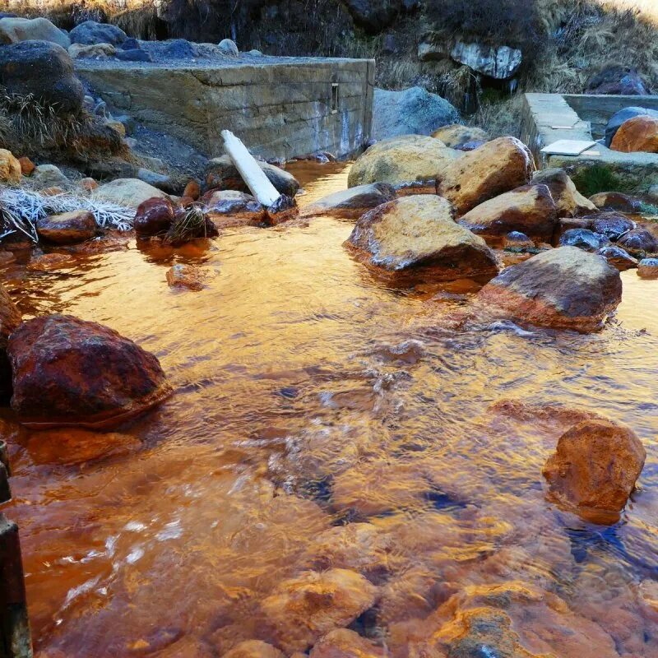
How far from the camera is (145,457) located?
103 inches

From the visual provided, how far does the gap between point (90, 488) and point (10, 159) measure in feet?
18.5

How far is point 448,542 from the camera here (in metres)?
2.12

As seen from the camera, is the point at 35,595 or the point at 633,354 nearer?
the point at 35,595

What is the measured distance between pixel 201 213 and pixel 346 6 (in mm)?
18152

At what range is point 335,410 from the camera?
3.00 m

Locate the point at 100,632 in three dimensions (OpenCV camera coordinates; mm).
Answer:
(-657, 873, 1780)

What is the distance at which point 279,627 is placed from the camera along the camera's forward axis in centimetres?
179

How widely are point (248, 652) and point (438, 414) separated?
5.00 ft

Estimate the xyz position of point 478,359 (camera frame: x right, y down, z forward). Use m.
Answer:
(0.86, 0.17, 3.54)

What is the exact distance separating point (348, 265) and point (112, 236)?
259 cm

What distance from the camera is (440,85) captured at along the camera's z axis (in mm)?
20156

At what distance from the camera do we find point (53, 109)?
7.75 m

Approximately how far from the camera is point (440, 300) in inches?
178

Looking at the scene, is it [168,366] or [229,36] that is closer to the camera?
[168,366]

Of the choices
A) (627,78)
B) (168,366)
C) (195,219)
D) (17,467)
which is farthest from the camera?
(627,78)

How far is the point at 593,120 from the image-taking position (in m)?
13.6

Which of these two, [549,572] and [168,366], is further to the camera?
[168,366]

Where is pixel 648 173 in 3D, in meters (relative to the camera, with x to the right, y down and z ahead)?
(3.93, -1.91, 7.60)

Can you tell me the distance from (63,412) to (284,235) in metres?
3.95

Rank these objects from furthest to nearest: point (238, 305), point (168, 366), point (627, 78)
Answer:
point (627, 78), point (238, 305), point (168, 366)

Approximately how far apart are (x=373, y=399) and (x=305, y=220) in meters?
4.27

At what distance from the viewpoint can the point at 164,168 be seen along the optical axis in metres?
8.96
